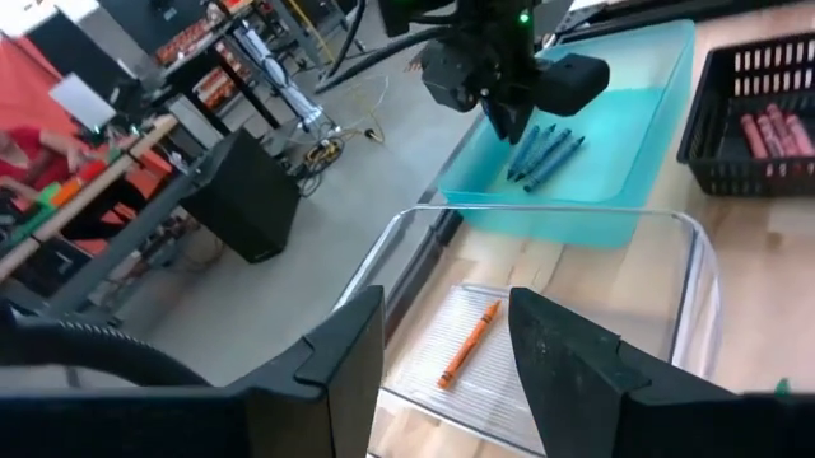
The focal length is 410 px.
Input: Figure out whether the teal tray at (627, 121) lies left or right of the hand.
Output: For the teal tray at (627, 121), it's right.
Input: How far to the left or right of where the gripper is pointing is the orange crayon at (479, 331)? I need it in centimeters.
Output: 5.0 cm to the right or so.
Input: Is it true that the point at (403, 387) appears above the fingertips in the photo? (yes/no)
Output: No.
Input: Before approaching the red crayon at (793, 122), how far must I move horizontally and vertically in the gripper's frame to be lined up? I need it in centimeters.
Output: In the gripper's own frame, pointing the fingers straight at the red crayon at (793, 122) calls for a shift of 30.8 cm to the right and 2.5 cm up.
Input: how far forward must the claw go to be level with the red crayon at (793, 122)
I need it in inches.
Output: 10.1 in.
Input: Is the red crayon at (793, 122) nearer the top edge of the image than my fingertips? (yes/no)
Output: Yes.
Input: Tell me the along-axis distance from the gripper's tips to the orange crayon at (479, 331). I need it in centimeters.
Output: About 21.9 cm.
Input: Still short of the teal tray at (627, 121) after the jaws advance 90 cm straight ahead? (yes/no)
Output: No.
